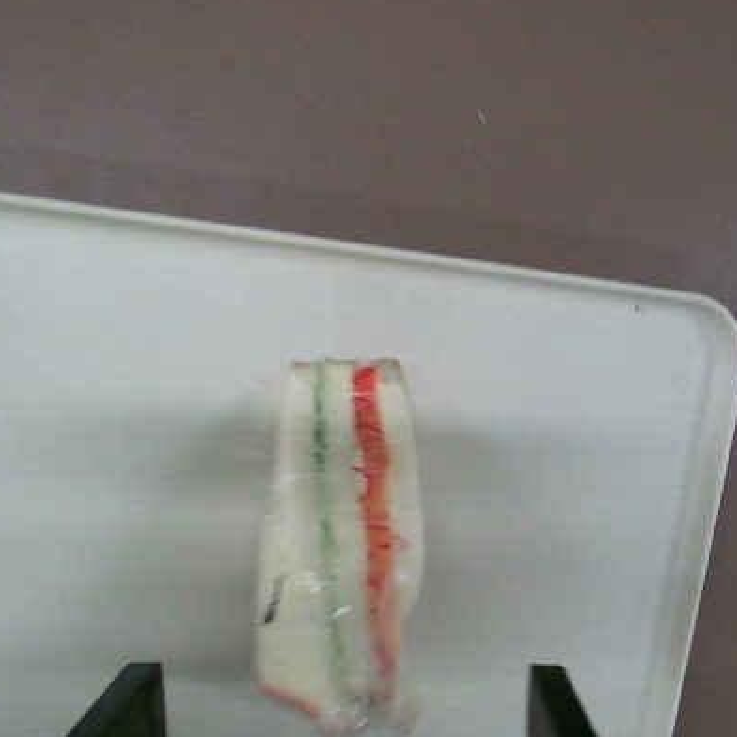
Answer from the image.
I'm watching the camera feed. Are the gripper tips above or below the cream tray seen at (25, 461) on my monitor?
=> below
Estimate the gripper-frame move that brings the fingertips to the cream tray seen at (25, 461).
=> 13.5cm left, 2.8cm up, 12.5cm forward
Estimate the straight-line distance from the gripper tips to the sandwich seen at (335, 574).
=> 9.1cm
